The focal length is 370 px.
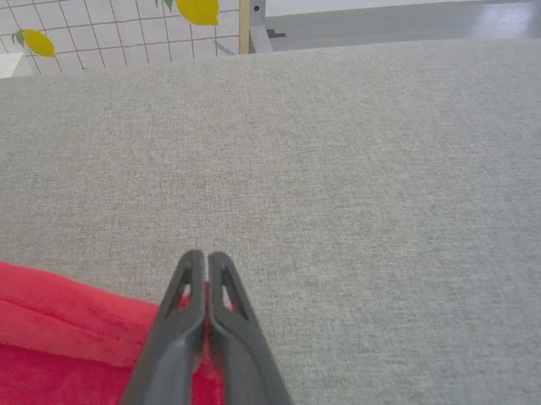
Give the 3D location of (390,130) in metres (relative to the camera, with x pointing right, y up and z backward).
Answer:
(0.070, 0.043, -0.248)

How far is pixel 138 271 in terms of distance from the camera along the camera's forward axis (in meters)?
0.166

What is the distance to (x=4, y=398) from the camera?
122mm

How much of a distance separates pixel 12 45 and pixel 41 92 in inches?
24.10

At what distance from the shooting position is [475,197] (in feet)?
0.705

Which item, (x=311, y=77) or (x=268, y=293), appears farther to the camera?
(x=311, y=77)

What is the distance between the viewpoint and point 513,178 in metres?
0.228

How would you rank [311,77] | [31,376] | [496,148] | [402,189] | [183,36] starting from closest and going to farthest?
[31,376]
[402,189]
[496,148]
[311,77]
[183,36]

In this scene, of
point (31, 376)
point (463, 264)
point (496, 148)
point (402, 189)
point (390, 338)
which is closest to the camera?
point (31, 376)

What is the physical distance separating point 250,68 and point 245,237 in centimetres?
16.9

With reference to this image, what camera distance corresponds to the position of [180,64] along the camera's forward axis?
1.007 ft

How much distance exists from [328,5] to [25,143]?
0.893 metres

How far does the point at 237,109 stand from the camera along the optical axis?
257mm

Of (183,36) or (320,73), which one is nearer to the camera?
(320,73)

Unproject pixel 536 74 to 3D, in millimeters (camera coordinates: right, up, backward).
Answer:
(186, 91, -308)

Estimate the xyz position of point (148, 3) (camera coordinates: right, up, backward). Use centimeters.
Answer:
(-23.2, 38.6, -70.5)

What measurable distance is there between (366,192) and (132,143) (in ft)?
0.461

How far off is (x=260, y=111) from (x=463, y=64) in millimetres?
161

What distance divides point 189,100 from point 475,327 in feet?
0.689

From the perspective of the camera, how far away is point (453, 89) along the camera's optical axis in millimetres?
285

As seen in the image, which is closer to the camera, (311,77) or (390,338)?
(390,338)

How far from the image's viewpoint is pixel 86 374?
0.435 ft

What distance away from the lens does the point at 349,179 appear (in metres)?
0.216
